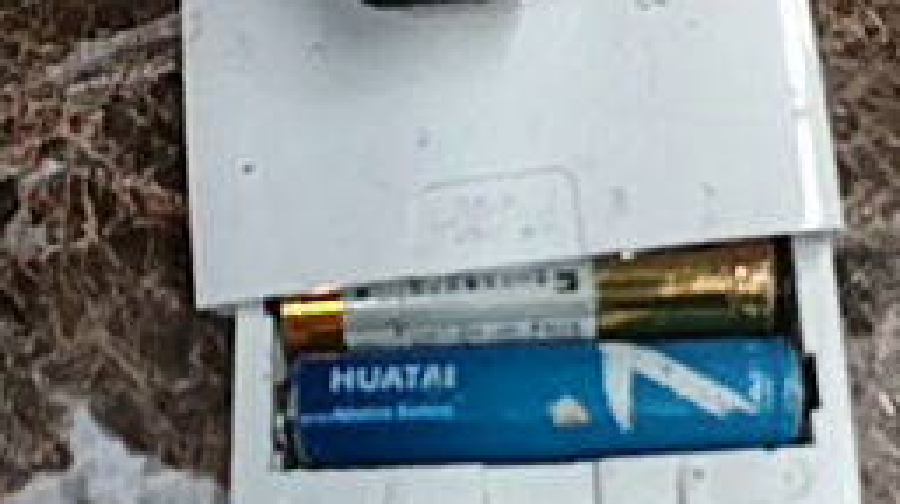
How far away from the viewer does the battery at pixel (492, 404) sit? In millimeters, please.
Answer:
The battery at pixel (492, 404) sits about 96 mm away.
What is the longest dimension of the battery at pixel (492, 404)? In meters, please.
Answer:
It measures roughly 0.042 m.
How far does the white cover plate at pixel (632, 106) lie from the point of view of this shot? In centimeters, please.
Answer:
9.4 cm or so.
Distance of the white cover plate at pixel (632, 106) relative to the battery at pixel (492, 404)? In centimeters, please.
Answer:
Around 2.6 cm.
